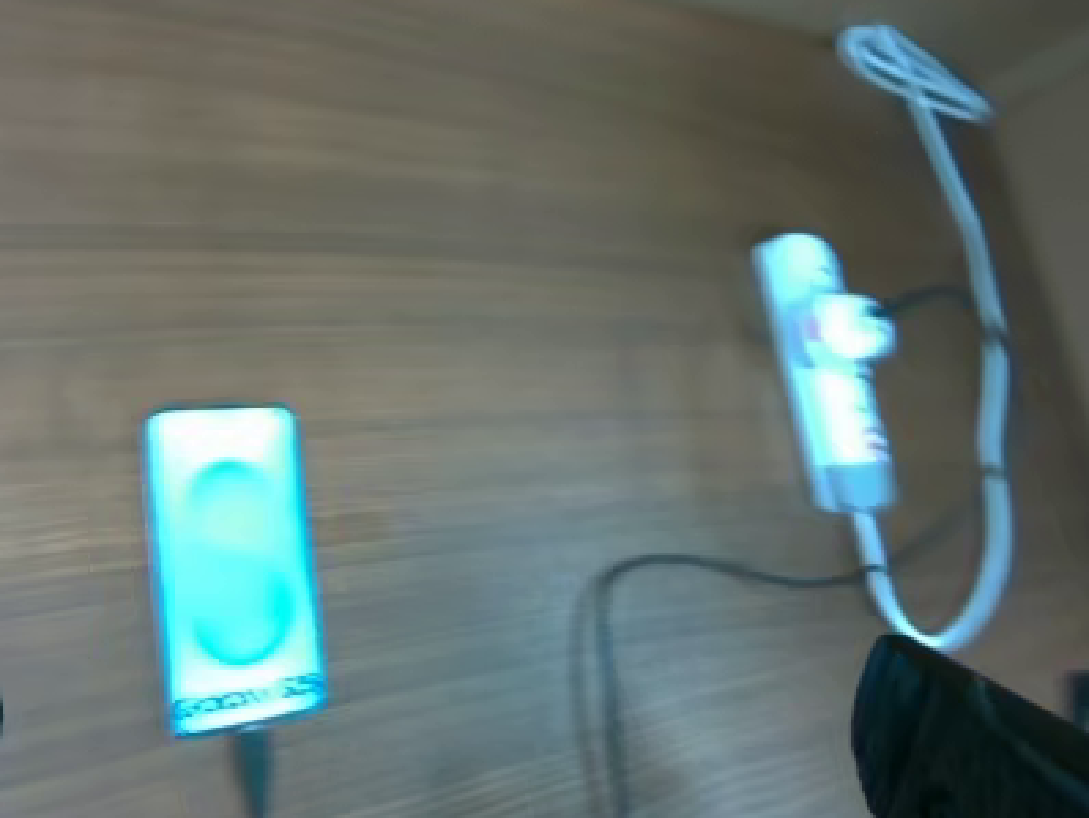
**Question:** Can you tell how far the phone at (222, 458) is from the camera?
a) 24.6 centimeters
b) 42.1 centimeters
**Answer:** b

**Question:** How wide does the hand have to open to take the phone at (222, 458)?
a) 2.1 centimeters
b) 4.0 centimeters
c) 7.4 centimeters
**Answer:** c

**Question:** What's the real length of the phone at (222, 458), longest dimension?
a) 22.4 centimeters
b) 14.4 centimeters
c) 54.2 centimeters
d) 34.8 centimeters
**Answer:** b

